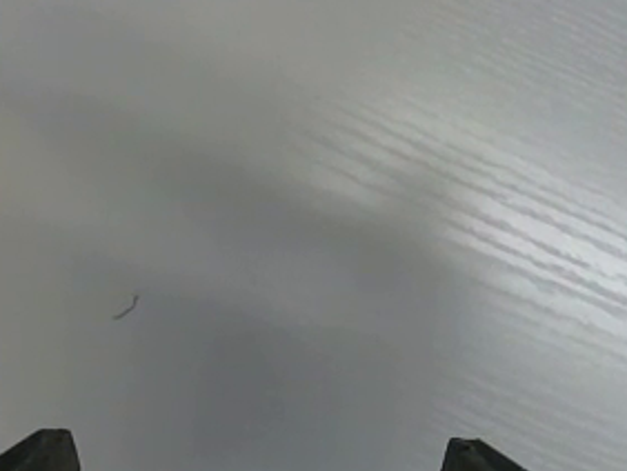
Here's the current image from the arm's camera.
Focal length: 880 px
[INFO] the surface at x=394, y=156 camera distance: 26.7 centimetres
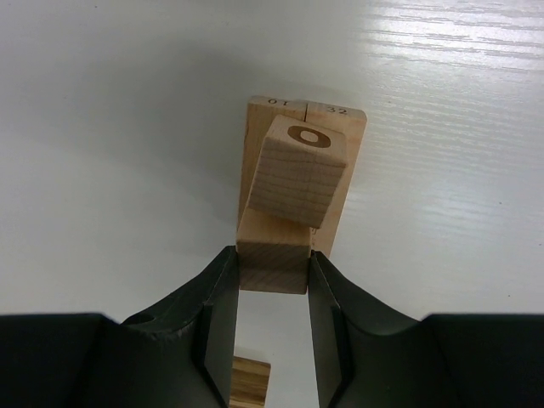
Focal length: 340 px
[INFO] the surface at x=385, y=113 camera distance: 14.3 centimetres
